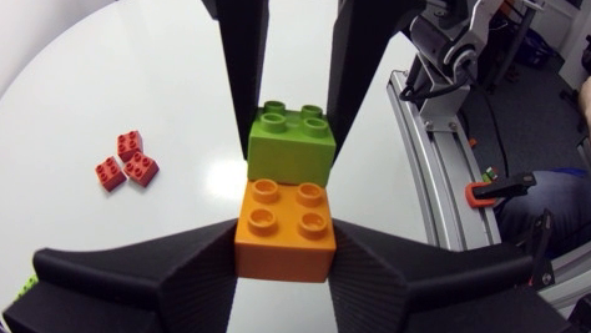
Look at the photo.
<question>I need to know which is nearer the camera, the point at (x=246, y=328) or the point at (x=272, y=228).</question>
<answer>point at (x=272, y=228)</answer>
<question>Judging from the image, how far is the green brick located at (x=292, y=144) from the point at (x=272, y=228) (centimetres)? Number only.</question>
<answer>3.1</answer>
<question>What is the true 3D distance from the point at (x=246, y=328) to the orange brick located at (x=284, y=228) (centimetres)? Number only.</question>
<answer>20.1</answer>
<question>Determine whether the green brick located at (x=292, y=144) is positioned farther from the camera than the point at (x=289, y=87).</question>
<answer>No</answer>
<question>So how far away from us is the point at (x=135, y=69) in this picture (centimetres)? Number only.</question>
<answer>42.9</answer>
